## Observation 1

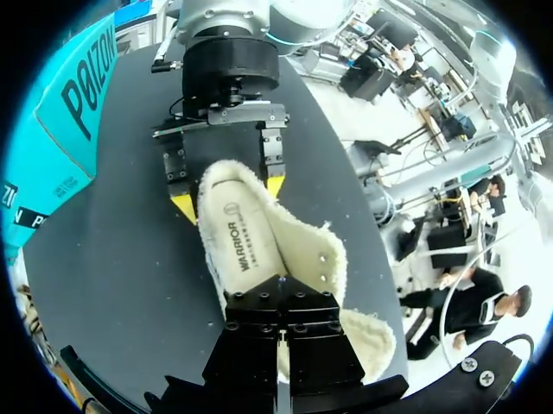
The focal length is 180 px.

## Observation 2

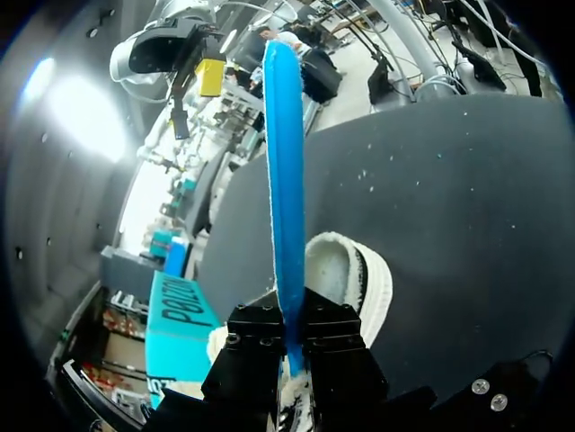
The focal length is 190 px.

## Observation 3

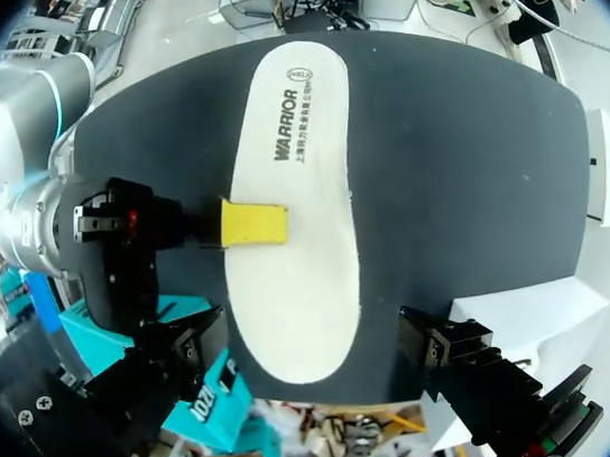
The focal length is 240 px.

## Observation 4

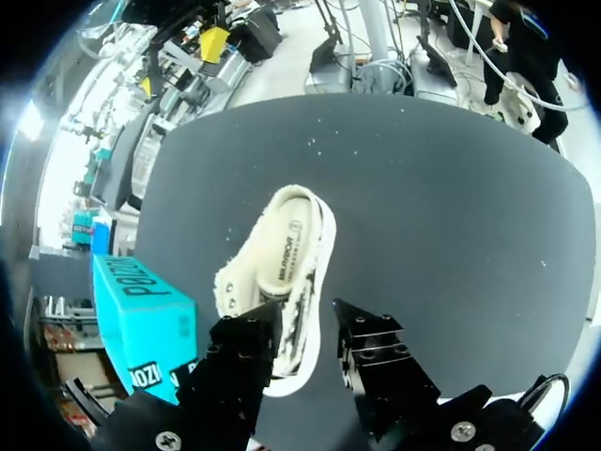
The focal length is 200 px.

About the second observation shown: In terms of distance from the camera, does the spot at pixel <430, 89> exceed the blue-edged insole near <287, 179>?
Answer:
yes
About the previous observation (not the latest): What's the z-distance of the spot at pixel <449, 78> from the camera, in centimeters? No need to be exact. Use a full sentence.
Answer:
The distance from the camera to the spot at pixel <449, 78> comes out to 24 cm.
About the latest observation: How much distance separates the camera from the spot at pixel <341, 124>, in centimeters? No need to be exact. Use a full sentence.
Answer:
The picture puts the spot at pixel <341, 124> at a depth of 25 cm.
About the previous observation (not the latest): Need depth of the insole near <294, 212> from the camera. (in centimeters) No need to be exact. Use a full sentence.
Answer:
Looking through the camera, the insole near <294, 212> is about 14 cm away.
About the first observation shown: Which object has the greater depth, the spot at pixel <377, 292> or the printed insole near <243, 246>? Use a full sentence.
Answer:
Of the spot at pixel <377, 292> and the printed insole near <243, 246>, the more remote from the camera is the spot at pixel <377, 292>.
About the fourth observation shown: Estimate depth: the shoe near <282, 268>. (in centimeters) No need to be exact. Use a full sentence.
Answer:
The distance between the lens and the shoe near <282, 268> is 23 cm.
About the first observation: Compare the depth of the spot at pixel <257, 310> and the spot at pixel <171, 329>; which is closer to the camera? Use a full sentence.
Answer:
Out of the spot at pixel <257, 310> and the spot at pixel <171, 329>, closest to the camera is the spot at pixel <257, 310>.
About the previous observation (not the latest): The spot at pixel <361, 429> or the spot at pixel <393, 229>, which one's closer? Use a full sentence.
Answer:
Of the spot at pixel <393, 229> and the spot at pixel <361, 429>, the one in front from the camera's view is the spot at pixel <393, 229>.
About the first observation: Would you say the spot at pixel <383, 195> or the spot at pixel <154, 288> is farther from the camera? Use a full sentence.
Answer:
For the spot at pixel <383, 195> versus the spot at pixel <154, 288>, the deeper object is the spot at pixel <383, 195>.
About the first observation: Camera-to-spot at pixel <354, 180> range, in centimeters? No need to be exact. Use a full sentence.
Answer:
From the lens, the spot at pixel <354, 180> is about 31 cm away.
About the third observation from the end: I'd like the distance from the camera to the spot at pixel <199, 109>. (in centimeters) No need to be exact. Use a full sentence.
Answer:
The distance between the lens and the spot at pixel <199, 109> is 138 cm.
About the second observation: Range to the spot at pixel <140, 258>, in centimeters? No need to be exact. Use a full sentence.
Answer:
The camera depth at the spot at pixel <140, 258> is 129 cm.
